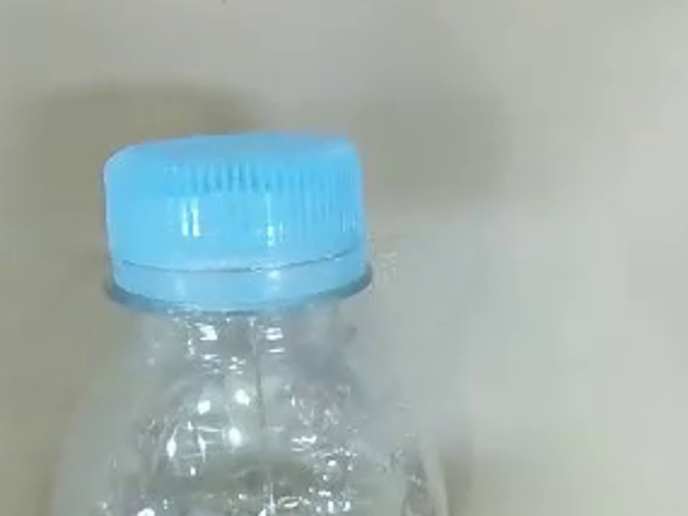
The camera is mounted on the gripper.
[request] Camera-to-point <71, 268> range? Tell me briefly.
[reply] About 128 mm from the camera.
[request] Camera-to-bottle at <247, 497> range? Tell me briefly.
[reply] About 99 mm from the camera.
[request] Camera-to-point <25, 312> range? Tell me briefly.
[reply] About 127 mm from the camera.
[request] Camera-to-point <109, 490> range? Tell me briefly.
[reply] About 103 mm from the camera.
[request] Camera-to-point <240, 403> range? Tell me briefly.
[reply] About 99 mm from the camera.
